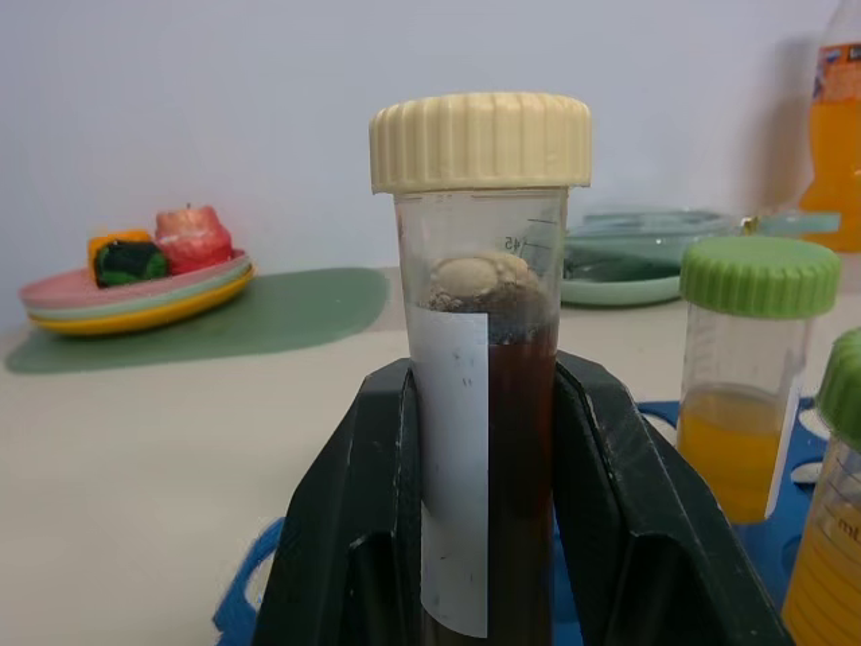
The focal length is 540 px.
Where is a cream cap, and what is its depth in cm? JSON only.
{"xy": [479, 140], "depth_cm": 6.9}
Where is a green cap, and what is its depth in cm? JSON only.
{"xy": [758, 276], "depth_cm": 11.9}
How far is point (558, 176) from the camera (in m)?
0.07
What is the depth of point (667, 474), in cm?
6.3
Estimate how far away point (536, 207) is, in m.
0.07
